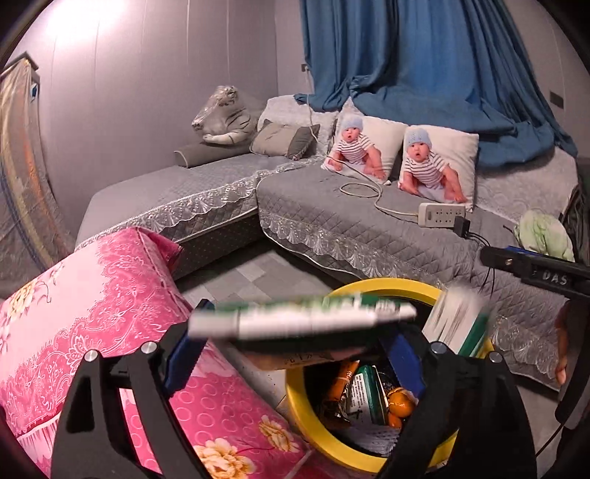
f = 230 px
Input: I'm wondering how far the point at (351, 72) is from the point at (139, 306).
(1) 36.4 feet (2) 6.0 feet (3) 10.9 feet (4) 19.9 feet
Output: (2)
Input: Give the depth of the point at (246, 50) relative to the camera.
(1) 5.2 feet (2) 11.5 feet
Output: (1)
Input: Estimate depth: the point at (103, 187).
(1) 6.3 feet (2) 2.7 feet (3) 4.1 feet
Output: (3)
Input: Say which is nearer to the lens: the point at (351, 72) or the point at (139, 306).
(1) the point at (351, 72) (2) the point at (139, 306)
Output: (2)
Input: Between the point at (103, 187) and the point at (118, 122), how far is it?
(1) 1.7 feet (2) 3.4 feet
Output: (1)
Input: Tell me how far into the scene the point at (118, 122) sits, measured from the camera.
(1) 0.6 feet (2) 3.8 feet (3) 2.0 feet (4) 1.1 feet
Output: (2)
